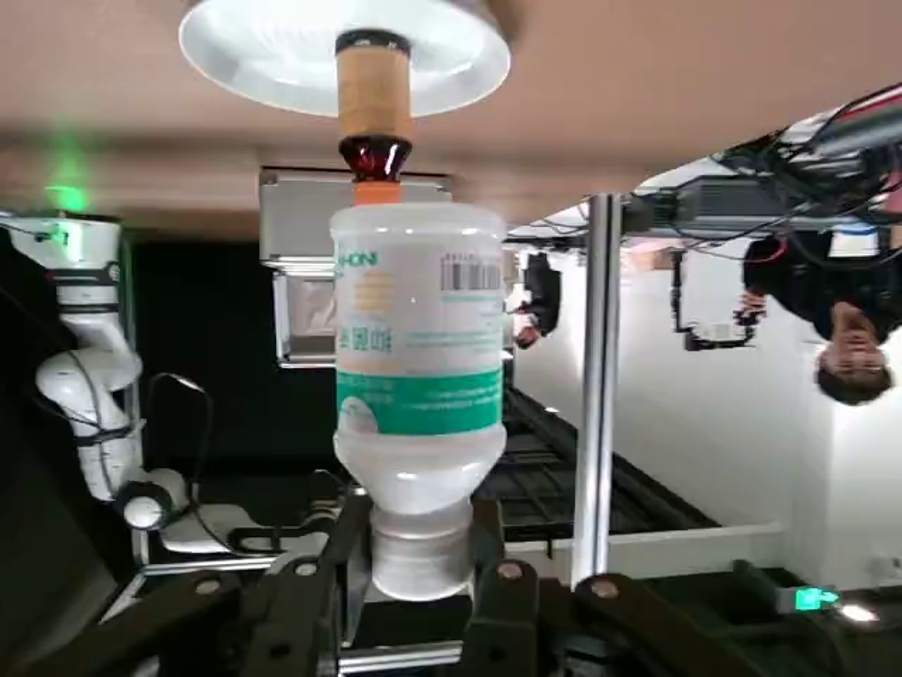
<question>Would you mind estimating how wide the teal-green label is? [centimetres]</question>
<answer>1.3 centimetres</answer>
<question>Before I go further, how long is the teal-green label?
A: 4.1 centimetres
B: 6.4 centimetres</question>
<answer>A: 4.1 centimetres</answer>
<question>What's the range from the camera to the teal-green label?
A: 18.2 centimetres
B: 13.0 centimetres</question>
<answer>B: 13.0 centimetres</answer>
